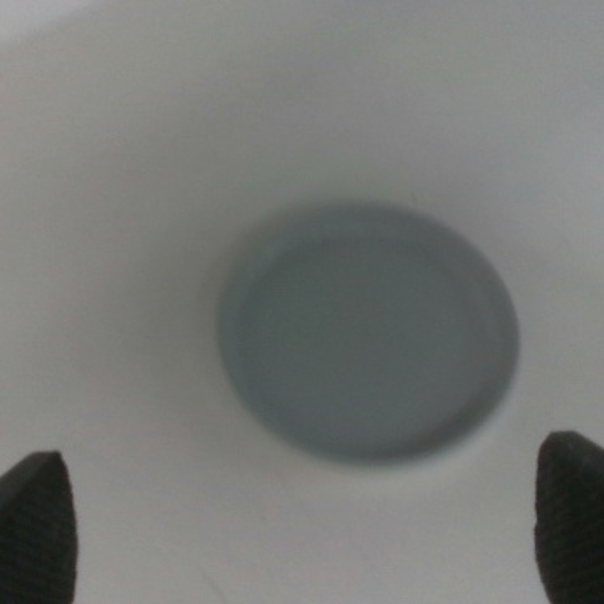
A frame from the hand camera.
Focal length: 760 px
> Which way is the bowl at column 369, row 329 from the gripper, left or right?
right
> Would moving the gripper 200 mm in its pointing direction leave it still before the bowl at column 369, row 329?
yes
